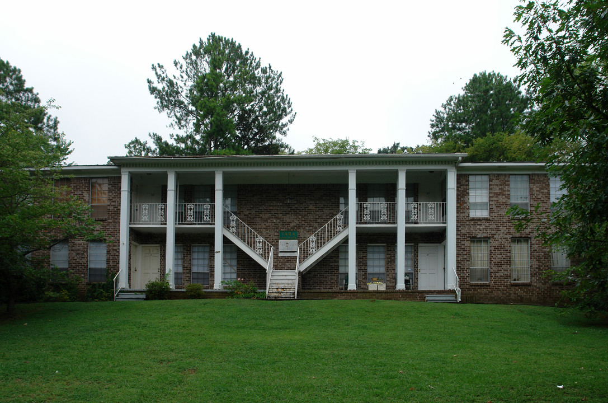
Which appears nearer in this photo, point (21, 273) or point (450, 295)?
point (21, 273)

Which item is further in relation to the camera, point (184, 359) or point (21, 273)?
point (21, 273)

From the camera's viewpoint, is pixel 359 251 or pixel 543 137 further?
pixel 359 251

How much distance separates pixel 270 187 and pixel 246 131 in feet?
50.1

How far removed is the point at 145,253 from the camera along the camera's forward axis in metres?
23.2

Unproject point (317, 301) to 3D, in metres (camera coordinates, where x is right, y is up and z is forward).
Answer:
(0.45, -3.32, 17.97)

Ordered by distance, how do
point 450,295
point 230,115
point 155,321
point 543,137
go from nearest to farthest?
1. point 543,137
2. point 155,321
3. point 450,295
4. point 230,115

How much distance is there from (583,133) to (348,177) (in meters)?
14.7

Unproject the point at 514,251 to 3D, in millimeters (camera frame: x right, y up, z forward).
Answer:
(8235, -1938, 21172)

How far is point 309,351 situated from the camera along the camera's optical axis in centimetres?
1095

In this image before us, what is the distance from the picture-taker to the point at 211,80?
3481 centimetres

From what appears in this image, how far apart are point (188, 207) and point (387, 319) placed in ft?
35.8

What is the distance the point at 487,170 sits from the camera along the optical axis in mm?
21141

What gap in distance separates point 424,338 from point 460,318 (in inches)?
129

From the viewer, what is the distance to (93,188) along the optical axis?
2225cm

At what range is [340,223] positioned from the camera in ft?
72.7

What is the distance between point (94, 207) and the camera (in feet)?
72.5

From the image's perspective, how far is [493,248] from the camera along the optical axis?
21.0 metres

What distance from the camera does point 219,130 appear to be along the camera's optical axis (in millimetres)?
34312

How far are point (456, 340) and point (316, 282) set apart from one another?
1064 centimetres

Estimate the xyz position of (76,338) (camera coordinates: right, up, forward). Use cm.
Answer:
(-521, -315, 1241)

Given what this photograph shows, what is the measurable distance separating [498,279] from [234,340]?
12.6 m

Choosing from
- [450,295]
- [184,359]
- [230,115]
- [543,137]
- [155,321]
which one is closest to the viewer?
[543,137]
